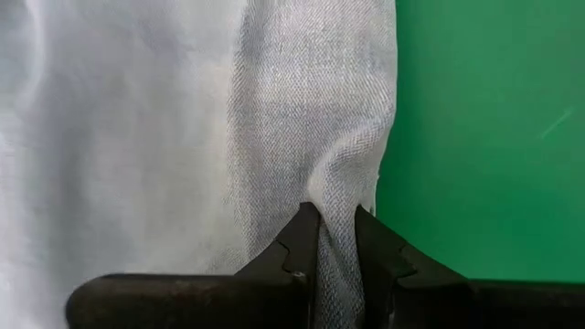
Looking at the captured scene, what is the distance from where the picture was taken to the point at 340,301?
0.085 m

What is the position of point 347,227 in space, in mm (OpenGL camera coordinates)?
(16, -18, -88)

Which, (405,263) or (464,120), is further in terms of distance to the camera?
(464,120)

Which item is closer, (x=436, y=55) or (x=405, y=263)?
(x=405, y=263)

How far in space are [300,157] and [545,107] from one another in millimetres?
107

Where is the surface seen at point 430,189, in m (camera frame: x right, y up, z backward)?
(0.066, -0.011, -0.143)

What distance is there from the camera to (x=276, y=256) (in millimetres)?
66

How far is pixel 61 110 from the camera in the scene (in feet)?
0.463

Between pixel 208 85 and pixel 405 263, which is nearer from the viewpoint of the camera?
pixel 405 263

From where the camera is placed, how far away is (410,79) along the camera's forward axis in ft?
0.482

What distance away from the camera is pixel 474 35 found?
0.135 metres

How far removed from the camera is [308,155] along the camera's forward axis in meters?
0.113

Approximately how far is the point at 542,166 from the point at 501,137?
2.0cm

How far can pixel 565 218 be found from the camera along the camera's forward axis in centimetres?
12.2

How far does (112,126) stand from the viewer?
0.470 ft

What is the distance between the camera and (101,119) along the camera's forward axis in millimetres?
143

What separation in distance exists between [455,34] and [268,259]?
0.453 feet

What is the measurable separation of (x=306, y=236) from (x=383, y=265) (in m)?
0.021

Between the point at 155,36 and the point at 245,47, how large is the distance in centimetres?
5.0

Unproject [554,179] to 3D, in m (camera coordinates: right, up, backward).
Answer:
(0.110, -0.005, -0.124)

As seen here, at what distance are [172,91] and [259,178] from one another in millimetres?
66
